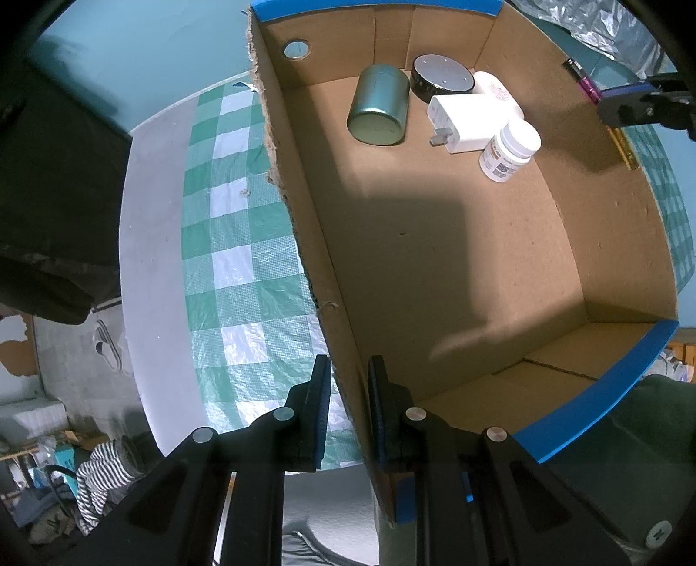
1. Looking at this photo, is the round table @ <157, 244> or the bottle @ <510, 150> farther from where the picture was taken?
The round table
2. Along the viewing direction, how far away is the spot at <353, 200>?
7.5 inches
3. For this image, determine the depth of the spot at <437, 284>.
7.2 inches
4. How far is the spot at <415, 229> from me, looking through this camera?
7.4 inches
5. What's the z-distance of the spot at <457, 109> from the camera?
6.4 inches
